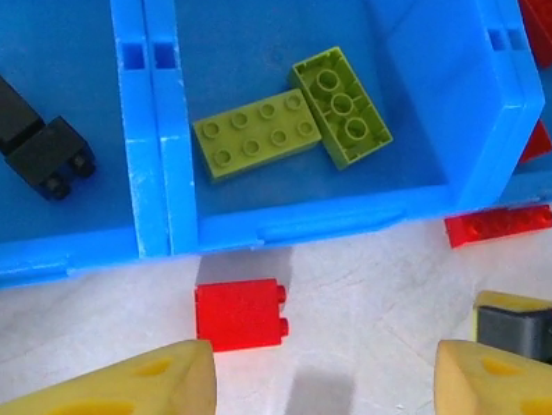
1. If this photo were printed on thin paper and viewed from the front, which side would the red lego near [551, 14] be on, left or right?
Right
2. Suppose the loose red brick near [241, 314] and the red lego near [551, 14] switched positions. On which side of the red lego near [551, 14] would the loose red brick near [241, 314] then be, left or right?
Right
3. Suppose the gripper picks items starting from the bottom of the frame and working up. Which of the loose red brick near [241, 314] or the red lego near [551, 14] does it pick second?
The red lego
